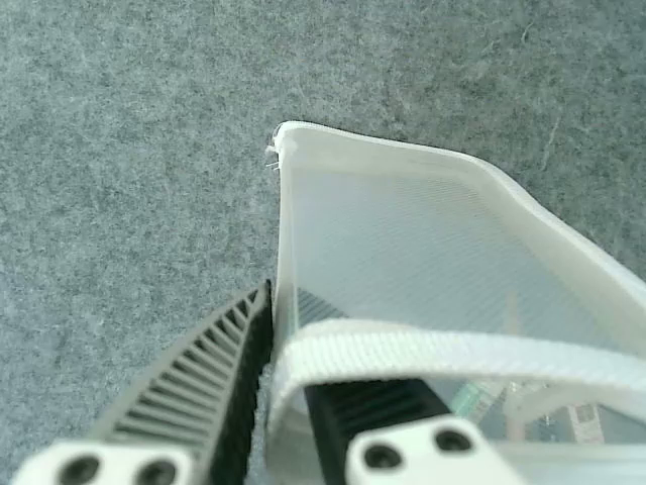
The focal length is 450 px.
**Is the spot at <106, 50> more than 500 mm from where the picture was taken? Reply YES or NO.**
NO.

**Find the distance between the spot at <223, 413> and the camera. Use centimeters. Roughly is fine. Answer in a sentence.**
The spot at <223, 413> sits 8 cm from the camera.

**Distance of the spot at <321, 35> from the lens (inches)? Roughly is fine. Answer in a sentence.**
From the viewpoint of this photo, the spot at <321, 35> is 11 in away.

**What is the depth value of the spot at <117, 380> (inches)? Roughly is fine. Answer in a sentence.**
The spot at <117, 380> appears at a camera distance of 11 in.

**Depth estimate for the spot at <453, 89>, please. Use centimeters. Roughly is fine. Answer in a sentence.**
The depth of the spot at <453, 89> is 28 cm.

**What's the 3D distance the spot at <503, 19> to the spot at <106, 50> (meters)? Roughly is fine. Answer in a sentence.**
The straight-line distance between the spot at <503, 19> and the spot at <106, 50> is 0.24 m.

